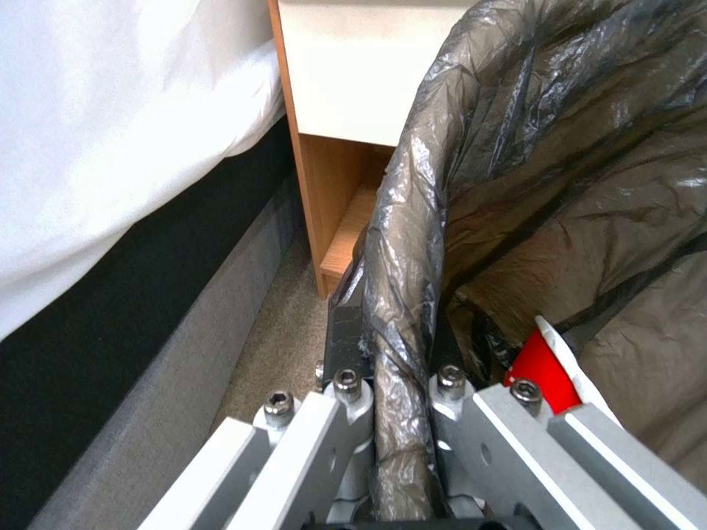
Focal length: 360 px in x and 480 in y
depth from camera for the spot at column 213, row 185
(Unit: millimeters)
440
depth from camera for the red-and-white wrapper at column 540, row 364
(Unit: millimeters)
212
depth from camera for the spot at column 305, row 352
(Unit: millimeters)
632
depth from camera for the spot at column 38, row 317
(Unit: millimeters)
285
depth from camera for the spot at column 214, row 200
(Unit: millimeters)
450
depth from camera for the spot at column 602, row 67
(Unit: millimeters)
146
